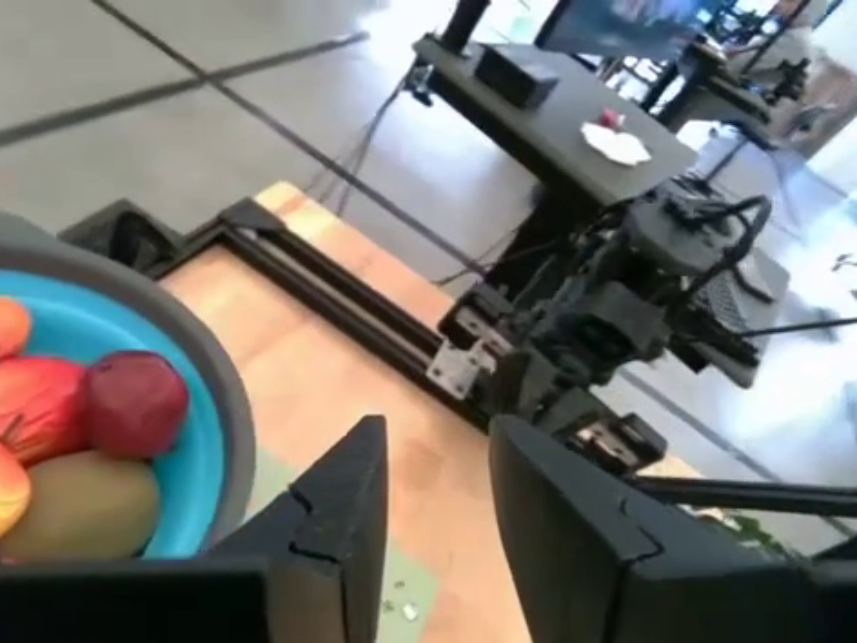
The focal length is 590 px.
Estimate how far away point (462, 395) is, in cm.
65.8
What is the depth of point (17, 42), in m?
2.237
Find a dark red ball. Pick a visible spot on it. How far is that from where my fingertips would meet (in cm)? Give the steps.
Where the fingertips would meet: pixel (434, 435), depth: about 11.0 cm
Dark red ball: pixel (137, 400), depth: about 24.3 cm
Forward = object depth - fingertip depth = 24.3 - 11.0 = 13.3 cm
Right of the fingertips: about -11.1 cm
Down from the fingertips: about 0.9 cm
Straight-line distance = sqrt(forward^2 + right^2 + down^2) = sqrt(13.3^2 + (-11.1)^2 + 0.9^2) = 17.3 cm
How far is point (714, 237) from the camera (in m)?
0.423
